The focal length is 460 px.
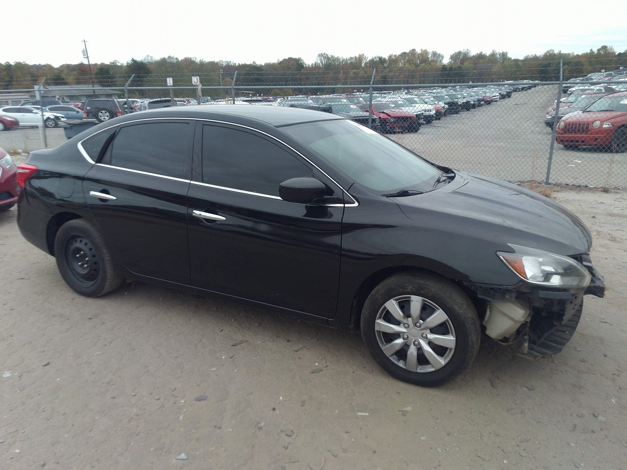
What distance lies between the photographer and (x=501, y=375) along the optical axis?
10.3ft

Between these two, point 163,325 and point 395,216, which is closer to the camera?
point 395,216

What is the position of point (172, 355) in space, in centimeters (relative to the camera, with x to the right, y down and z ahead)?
(-104, 89, 340)

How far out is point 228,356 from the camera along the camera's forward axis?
3371 mm

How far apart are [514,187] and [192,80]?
14465 mm

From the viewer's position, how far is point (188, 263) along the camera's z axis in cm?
360

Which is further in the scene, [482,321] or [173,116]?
[173,116]

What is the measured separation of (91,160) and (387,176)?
2.57 metres

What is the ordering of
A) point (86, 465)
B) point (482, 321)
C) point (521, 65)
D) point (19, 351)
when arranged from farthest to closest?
point (521, 65), point (19, 351), point (482, 321), point (86, 465)

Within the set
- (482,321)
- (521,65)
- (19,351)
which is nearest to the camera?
(482,321)

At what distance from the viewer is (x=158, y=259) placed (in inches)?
148

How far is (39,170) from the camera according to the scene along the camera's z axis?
428cm

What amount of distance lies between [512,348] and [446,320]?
0.53 m

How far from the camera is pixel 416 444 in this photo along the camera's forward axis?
8.42ft

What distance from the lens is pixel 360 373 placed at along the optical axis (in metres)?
3.18

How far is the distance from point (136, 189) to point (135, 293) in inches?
46.9

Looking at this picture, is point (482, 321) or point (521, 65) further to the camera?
point (521, 65)

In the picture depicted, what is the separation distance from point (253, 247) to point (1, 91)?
48.2 ft

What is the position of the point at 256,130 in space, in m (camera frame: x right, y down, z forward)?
(-0.42, -0.77, 3.38)

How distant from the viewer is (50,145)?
50.2ft

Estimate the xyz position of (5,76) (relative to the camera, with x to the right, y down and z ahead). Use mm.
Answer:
(-26132, -13412, 38883)

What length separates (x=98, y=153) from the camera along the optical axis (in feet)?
13.2

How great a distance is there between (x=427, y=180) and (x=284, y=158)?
1219 millimetres
